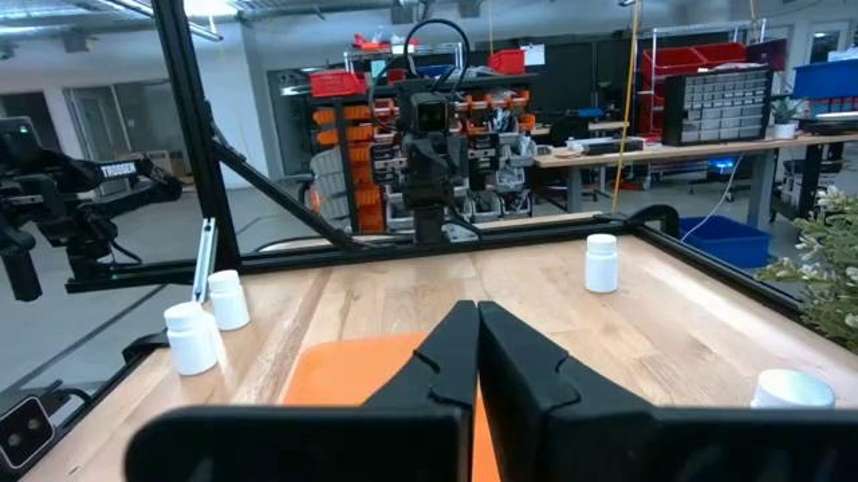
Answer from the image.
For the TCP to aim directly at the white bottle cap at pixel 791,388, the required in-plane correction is 0.210 metres to the right and 0.120 metres down.
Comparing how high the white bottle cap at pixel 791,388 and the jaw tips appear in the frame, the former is lower.
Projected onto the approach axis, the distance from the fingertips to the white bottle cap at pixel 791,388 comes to 0.118 metres.
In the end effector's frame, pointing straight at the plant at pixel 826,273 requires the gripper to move down.
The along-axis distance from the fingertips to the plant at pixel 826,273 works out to 0.133 metres.
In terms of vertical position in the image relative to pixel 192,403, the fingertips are further up.
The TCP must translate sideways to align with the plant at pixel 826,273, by 0.221 metres to the right.
